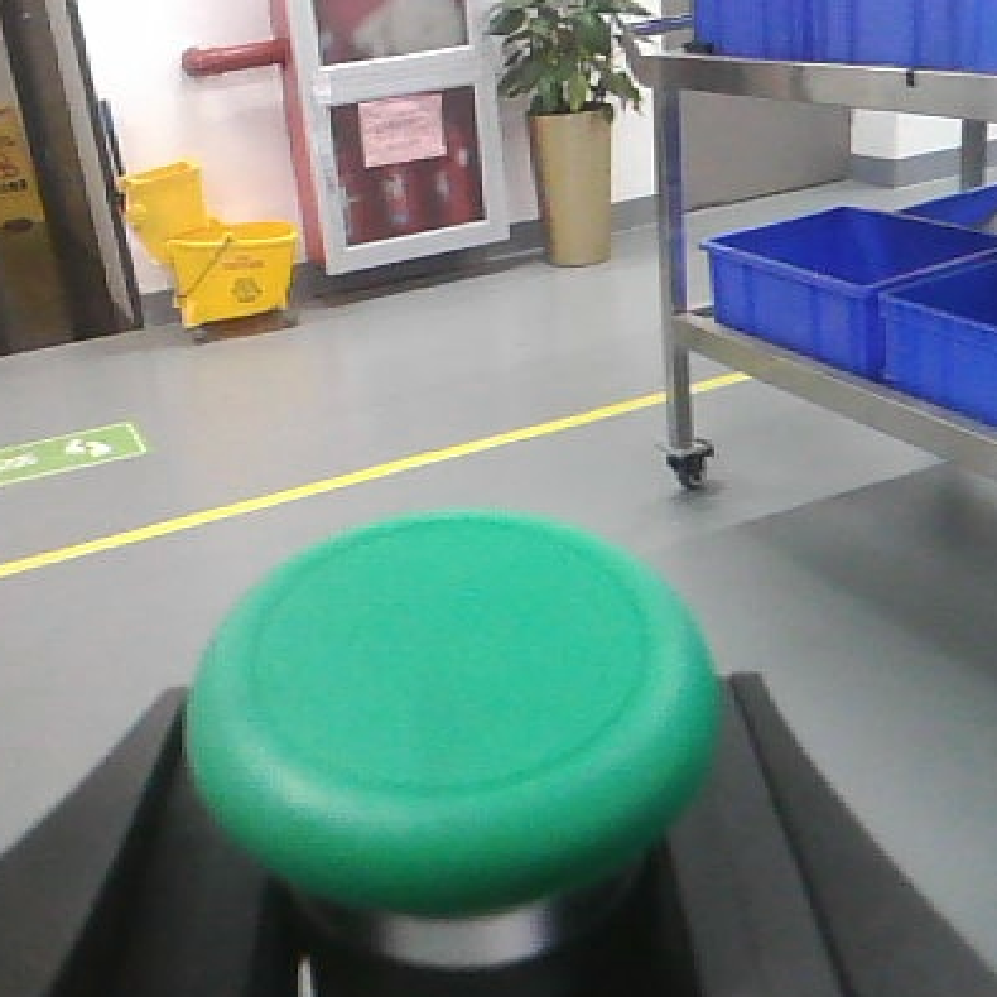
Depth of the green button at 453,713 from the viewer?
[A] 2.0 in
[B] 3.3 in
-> B
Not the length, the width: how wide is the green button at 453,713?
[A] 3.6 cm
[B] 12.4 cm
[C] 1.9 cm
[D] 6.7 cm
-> A
